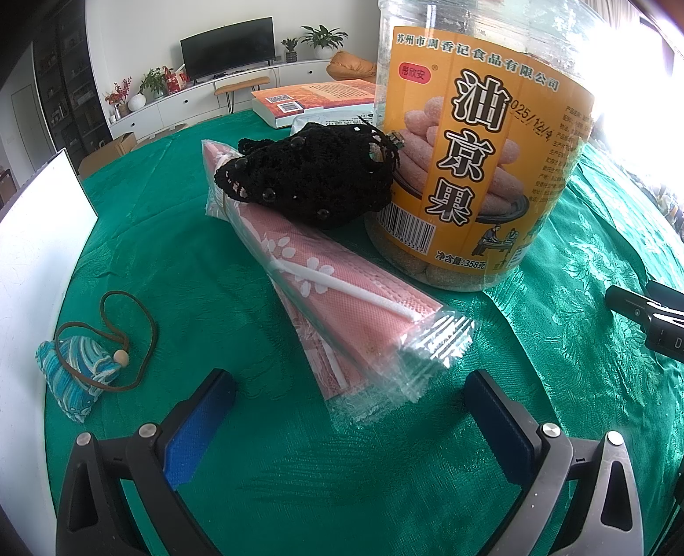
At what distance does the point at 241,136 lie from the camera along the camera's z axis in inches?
11.41

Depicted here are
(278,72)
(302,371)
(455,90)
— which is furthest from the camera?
(278,72)

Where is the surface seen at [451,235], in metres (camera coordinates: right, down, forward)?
(0.046, -0.018, 0.108)

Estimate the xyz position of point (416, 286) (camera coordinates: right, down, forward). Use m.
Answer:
(0.038, 0.004, 0.135)

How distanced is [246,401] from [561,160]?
0.158m

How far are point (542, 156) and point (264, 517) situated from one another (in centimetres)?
16.5

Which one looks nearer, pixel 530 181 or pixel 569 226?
pixel 530 181

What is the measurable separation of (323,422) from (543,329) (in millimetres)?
124

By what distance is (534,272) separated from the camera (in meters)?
0.140

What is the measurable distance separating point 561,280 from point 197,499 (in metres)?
0.234

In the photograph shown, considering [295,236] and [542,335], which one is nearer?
[295,236]

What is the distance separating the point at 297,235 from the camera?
0.092 meters

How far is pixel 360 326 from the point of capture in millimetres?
69

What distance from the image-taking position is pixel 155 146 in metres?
0.324

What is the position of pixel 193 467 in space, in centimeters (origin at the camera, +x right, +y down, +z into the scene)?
(-4.9, 6.1, 6.3)

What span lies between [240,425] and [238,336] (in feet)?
0.142

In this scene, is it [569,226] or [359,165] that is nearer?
[359,165]

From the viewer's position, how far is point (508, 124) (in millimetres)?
66

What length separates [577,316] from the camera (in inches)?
4.75

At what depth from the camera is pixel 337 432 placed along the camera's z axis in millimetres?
94

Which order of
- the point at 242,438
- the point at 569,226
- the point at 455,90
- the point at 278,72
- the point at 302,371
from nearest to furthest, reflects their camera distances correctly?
the point at 455,90
the point at 242,438
the point at 302,371
the point at 569,226
the point at 278,72

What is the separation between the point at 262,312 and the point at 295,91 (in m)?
0.368

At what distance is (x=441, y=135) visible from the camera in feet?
0.271
